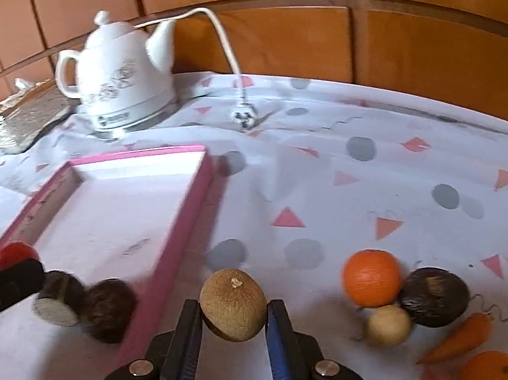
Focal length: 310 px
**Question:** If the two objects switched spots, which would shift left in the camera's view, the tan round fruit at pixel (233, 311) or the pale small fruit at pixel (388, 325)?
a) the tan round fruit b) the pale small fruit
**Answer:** b

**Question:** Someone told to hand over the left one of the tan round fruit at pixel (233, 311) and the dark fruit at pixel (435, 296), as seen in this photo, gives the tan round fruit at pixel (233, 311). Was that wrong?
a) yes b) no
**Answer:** b

